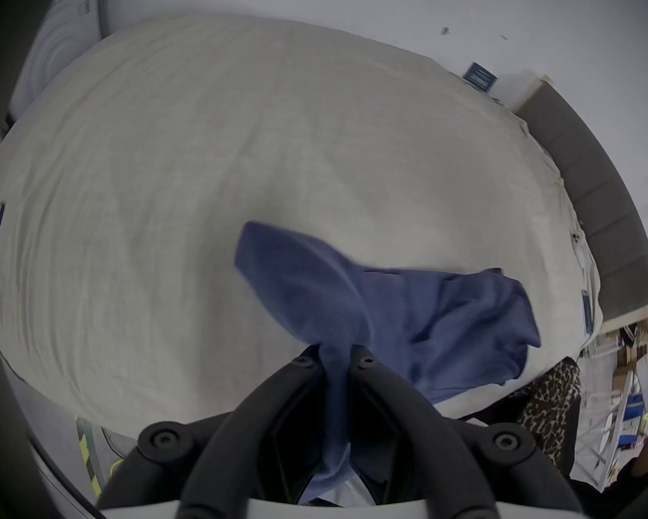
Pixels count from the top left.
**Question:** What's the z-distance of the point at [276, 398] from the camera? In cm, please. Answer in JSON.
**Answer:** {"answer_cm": 6.8}

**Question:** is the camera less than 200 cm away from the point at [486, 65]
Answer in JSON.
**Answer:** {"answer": true}

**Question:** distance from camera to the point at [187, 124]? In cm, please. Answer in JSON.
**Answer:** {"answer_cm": 26.6}

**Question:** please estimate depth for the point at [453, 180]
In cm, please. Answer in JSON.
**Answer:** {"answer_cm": 37.2}

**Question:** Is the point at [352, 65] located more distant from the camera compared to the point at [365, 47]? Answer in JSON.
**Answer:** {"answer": false}

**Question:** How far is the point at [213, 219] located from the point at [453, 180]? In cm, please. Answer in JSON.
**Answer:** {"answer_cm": 40.2}

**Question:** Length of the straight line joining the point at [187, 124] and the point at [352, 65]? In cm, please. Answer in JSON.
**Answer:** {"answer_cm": 43.1}

